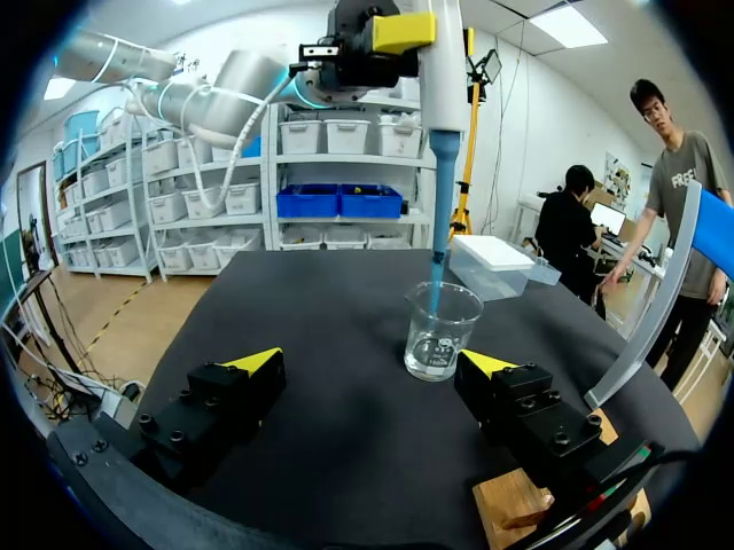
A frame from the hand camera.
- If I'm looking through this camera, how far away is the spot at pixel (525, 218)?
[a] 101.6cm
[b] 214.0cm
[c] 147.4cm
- b
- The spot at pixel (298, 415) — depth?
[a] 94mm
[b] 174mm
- b
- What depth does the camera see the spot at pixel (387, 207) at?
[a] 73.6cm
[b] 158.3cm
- b
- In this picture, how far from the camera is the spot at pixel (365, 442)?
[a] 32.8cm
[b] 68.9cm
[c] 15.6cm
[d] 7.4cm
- c
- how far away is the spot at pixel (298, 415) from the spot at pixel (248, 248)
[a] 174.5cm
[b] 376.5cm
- a
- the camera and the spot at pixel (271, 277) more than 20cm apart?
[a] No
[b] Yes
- b
